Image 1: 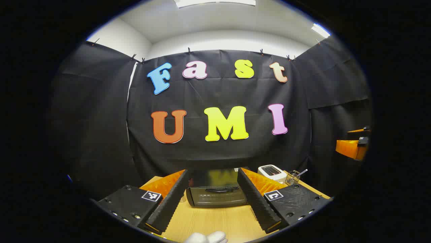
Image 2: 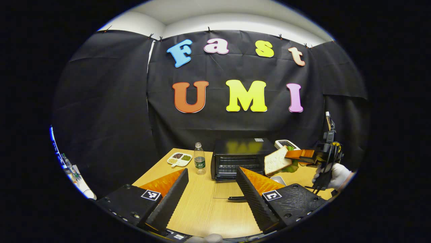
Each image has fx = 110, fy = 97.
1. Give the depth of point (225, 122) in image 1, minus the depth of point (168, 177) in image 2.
70.7 cm
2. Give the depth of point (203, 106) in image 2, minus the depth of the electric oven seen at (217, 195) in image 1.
47.2 cm
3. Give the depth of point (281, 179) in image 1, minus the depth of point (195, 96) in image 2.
-45.1 cm
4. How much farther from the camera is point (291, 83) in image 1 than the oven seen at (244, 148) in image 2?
31.4 cm
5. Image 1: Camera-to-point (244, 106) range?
approx. 83.1 cm
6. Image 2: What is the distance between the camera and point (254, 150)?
approx. 45.9 cm
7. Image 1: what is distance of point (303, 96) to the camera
approx. 74.9 cm
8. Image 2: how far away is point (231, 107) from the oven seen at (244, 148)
approx. 44.4 cm
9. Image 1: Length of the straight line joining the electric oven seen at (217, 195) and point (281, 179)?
approx. 30.8 cm
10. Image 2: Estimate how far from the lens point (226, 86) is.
approx. 79.9 cm
